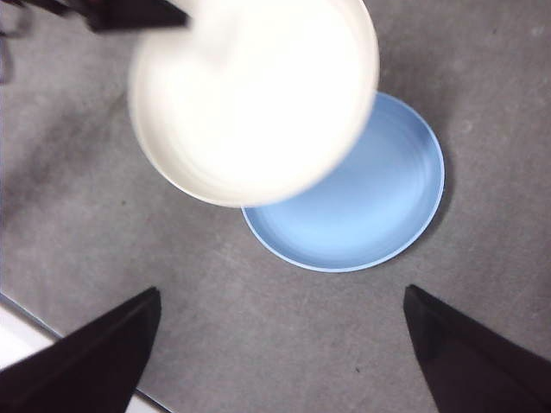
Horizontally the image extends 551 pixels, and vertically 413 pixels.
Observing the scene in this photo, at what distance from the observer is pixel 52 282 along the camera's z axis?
1.446ft

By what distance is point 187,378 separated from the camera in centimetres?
36.2

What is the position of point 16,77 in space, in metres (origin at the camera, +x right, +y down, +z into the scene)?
(-0.396, -0.198, 0.603)

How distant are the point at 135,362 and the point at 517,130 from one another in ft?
1.324

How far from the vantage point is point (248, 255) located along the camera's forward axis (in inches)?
15.60

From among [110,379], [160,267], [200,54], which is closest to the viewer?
[110,379]

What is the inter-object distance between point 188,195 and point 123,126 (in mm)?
148

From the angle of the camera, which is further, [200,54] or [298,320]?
[298,320]

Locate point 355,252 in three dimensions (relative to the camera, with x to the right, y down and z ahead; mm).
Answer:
(75, 43, 364)

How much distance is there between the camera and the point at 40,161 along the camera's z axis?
51.9cm

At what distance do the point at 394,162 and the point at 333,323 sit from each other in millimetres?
170

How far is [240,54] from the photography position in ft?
1.003

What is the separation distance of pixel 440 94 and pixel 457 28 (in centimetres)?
9.3

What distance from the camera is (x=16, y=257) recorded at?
466 mm

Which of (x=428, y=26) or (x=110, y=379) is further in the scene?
(x=428, y=26)

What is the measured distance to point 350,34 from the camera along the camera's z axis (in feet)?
0.905

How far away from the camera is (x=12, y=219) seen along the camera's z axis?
0.491 m

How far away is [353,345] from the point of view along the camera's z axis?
1.110 feet

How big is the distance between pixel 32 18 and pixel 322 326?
27.07 inches

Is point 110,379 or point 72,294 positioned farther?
point 72,294

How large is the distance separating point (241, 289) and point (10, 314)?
27.0 cm

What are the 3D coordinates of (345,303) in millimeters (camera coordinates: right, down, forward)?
(64, 89, 354)

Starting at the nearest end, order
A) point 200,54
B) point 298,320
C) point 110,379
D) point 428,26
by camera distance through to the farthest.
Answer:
1. point 110,379
2. point 200,54
3. point 298,320
4. point 428,26
